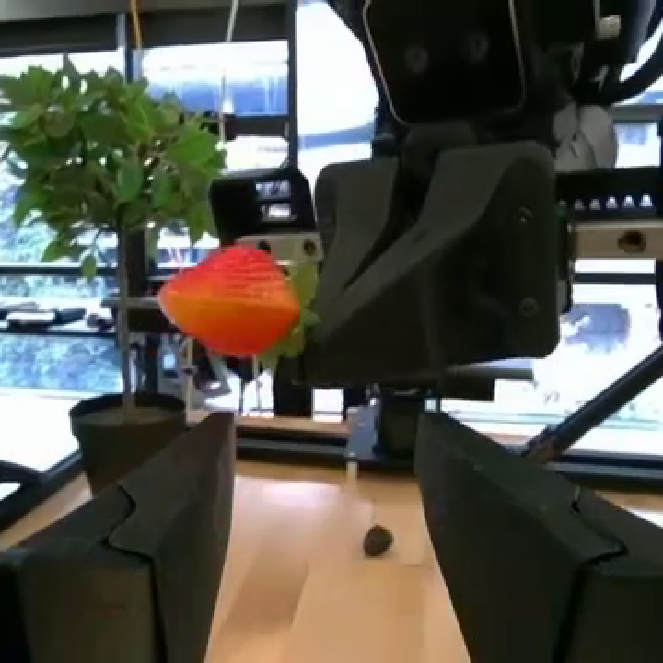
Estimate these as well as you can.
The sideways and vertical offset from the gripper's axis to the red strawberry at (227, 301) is 19 mm left and 25 mm up.
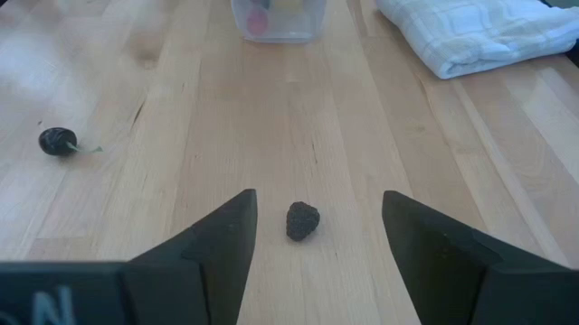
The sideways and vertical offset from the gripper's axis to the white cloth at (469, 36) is 174 mm right and 72 mm up.
